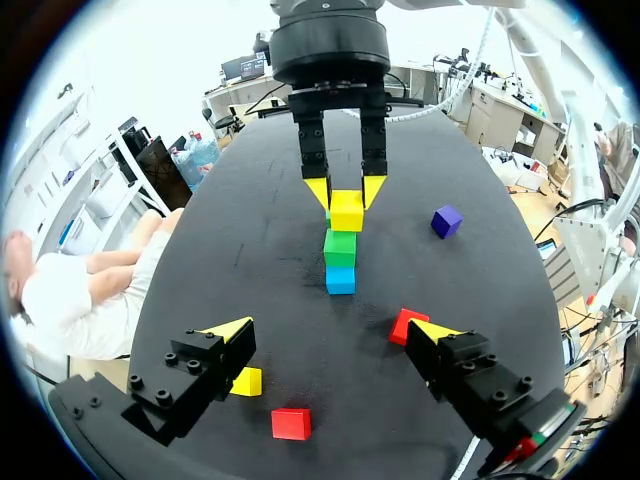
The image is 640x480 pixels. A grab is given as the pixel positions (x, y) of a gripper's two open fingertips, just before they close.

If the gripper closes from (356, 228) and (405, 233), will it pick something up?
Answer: No

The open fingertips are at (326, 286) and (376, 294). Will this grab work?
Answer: No

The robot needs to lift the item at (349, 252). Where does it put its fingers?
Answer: [[313, 251], [366, 254]]

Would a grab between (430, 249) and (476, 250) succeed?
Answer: No

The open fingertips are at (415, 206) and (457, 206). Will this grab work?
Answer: No

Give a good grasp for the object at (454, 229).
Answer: [[430, 210], [459, 242]]

